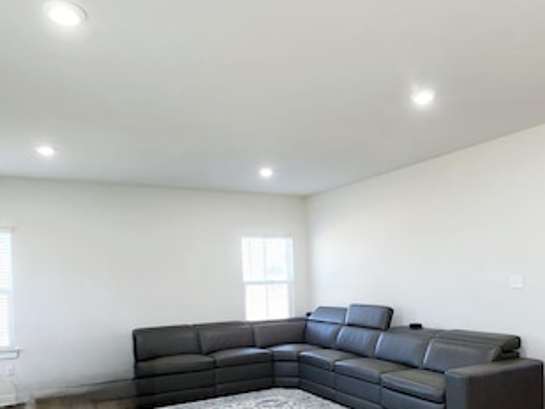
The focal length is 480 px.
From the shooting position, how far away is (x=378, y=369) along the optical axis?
4.40 metres

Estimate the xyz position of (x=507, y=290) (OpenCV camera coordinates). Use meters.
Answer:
(2.15, 0.79, 4.24)

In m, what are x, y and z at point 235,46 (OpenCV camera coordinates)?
(-0.18, -0.79, 2.73)

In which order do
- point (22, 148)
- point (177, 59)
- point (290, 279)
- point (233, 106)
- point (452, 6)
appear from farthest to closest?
point (290, 279)
point (22, 148)
point (233, 106)
point (177, 59)
point (452, 6)

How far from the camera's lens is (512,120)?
3.97 meters

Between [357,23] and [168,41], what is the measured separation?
3.12ft

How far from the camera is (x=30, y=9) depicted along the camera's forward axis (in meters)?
2.37

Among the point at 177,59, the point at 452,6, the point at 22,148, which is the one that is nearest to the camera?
the point at 452,6

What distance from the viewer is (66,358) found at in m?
5.57

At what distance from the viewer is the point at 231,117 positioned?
3812 millimetres

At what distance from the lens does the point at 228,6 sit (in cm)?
236

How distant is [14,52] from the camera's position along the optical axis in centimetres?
274

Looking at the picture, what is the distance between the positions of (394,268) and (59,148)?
3.71 metres

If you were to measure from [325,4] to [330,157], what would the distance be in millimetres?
2778

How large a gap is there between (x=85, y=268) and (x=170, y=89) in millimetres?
3371

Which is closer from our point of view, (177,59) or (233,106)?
(177,59)

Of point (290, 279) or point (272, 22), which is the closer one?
point (272, 22)

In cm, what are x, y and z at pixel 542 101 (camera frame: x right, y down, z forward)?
(193, -70, 354)

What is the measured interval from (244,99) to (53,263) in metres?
3.51

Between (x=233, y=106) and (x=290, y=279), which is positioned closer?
(x=233, y=106)

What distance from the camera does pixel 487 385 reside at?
11.4 feet

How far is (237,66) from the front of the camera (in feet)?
9.71

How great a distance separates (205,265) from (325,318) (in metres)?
1.77
